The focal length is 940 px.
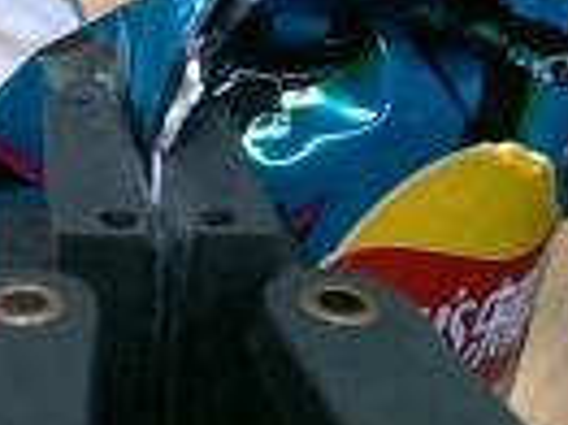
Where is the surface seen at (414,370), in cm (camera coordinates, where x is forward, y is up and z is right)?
(7.0, -1.1, 0.8)

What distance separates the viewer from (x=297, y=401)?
7.1 centimetres

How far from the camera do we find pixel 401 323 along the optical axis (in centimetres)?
7.5

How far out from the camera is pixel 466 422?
6.6 centimetres

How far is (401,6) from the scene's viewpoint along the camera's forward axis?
0.128 m

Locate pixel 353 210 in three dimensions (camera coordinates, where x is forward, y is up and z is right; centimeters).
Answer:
(13.0, 0.1, 0.8)

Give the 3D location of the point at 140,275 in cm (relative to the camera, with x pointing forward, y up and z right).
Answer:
(8.2, -0.5, -1.2)

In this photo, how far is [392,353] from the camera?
7.2cm

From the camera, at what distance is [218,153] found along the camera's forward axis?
0.096 metres

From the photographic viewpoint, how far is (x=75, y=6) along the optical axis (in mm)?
338

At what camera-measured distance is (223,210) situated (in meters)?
0.086

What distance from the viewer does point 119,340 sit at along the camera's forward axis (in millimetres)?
83
